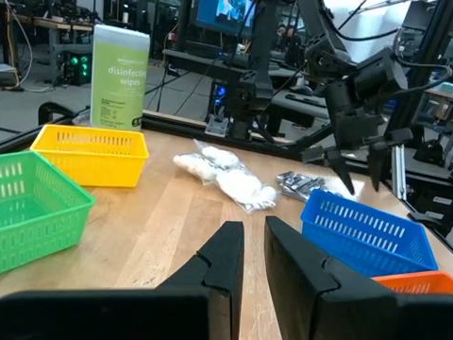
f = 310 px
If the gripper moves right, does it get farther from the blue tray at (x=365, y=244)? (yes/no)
no
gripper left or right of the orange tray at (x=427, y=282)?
left
